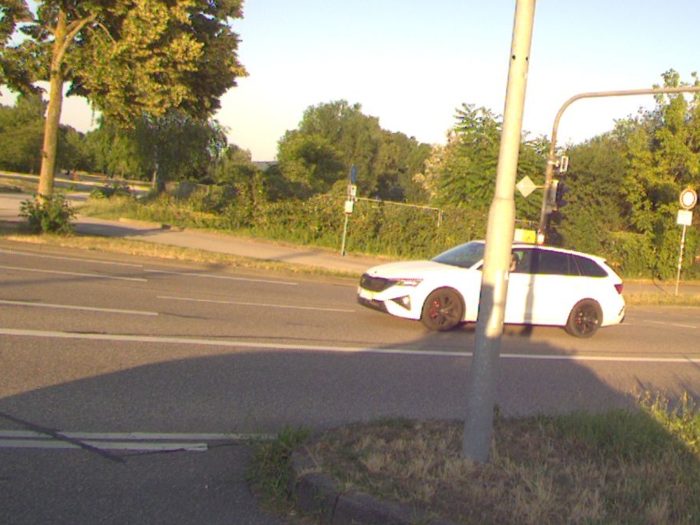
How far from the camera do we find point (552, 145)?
105 feet

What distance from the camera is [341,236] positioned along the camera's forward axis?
31.2 metres

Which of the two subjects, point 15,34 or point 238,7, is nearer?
point 15,34

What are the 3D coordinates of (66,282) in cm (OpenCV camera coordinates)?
(-424, 28, 1406)

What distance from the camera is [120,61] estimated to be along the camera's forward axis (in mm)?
20471

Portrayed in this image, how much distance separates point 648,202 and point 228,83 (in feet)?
58.5

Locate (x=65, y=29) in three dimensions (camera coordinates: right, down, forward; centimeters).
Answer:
(-682, -555, 2225)

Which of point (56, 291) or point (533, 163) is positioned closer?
point (56, 291)

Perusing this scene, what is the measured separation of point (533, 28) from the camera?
4670 millimetres

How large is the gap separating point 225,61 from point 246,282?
7880 millimetres

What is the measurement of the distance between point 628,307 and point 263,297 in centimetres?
631

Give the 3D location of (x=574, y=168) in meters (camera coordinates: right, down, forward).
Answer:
(8.66, -3.48, 31.26)

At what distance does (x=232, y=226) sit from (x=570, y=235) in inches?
519

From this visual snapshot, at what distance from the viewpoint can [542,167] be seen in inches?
1211

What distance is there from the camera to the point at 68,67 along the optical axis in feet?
80.6

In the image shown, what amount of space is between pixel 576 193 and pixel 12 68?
1940 centimetres

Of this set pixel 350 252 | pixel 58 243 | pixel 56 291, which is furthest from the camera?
pixel 350 252

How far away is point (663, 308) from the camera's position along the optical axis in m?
22.7

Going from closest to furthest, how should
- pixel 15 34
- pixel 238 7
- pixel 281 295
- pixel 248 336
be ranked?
pixel 248 336 → pixel 281 295 → pixel 15 34 → pixel 238 7

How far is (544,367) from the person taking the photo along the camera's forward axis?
9.84 metres

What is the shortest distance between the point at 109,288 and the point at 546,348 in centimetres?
678

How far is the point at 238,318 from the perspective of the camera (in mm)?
11829
